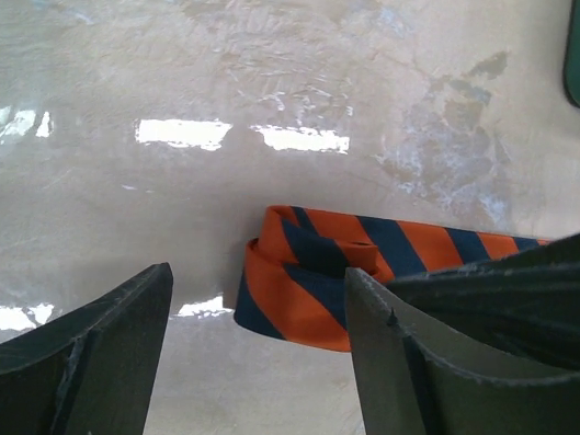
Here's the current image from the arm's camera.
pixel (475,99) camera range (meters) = 0.261
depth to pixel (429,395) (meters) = 0.071
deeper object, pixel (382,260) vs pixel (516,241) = pixel (516,241)
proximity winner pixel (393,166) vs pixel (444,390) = pixel (444,390)
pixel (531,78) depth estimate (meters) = 0.278
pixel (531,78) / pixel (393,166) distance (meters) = 0.123
